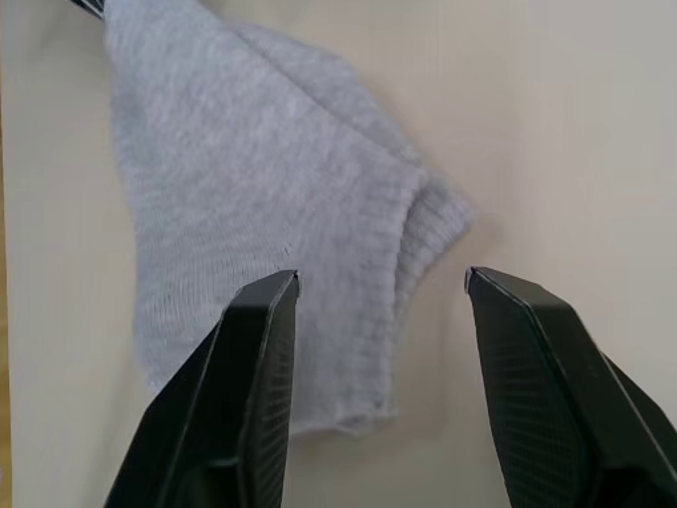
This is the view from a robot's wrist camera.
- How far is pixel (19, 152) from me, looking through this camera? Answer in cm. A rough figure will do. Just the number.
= 27
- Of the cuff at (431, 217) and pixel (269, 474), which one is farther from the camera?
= cuff at (431, 217)
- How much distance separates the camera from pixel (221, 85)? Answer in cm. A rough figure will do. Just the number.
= 17
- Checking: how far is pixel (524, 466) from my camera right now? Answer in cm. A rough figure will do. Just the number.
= 7
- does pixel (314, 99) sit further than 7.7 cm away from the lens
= yes
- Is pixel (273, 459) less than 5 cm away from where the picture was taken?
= no
